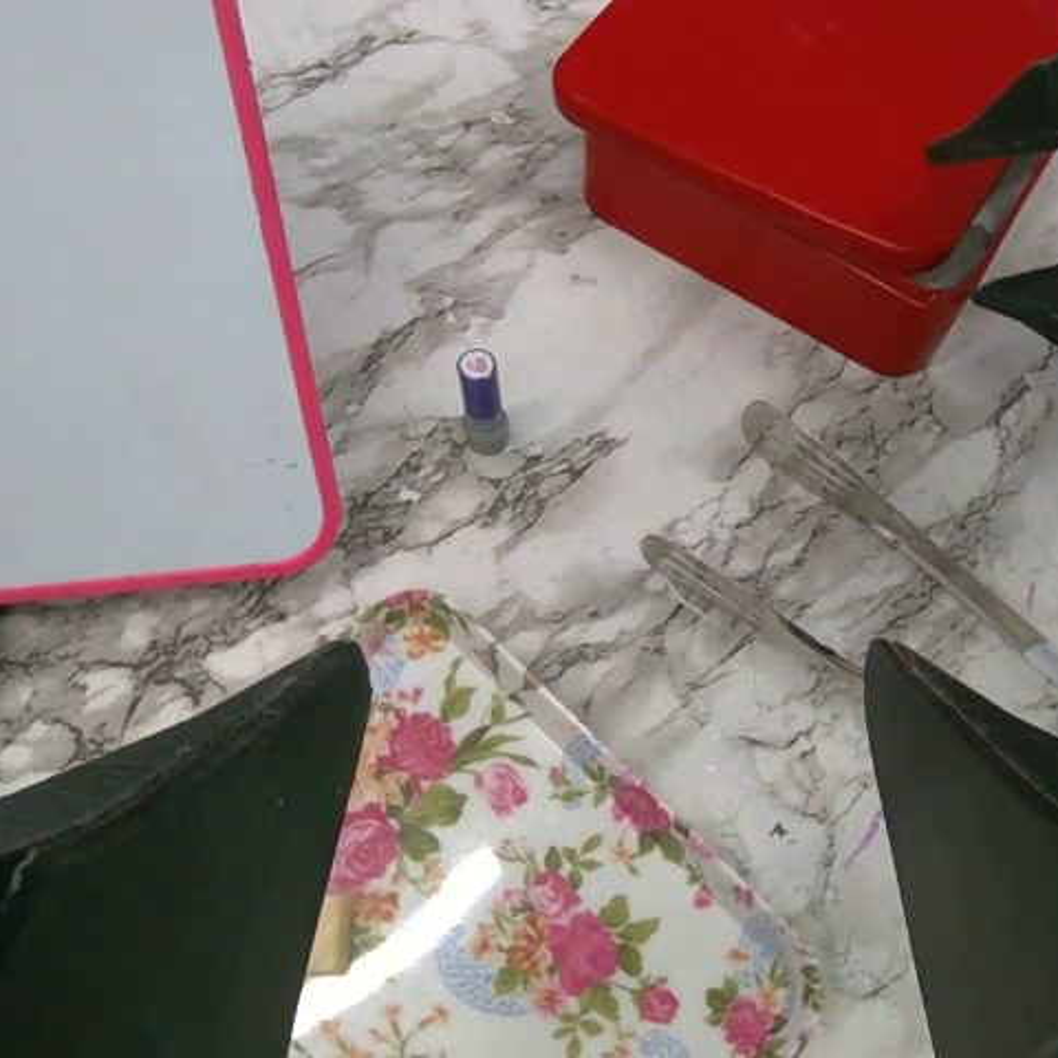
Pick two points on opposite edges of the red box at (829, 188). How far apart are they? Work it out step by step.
True size ≈ 19.4 cm
Endpoints: (583, 188), (1032, 188)
Apparent size = 1032 − 583 = 449 px
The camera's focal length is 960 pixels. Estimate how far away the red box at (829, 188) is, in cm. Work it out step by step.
Depth = focal length × true size / apparent size = 960 × 19.4 / 449 = 41.5 cm
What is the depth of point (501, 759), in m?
0.35
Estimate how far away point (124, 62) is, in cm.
26.4
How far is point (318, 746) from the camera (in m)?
0.12
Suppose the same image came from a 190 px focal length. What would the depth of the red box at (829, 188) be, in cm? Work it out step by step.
Depth = focal length × true size / apparent size = 190 × 19.4 / 449 = 8.2 cm
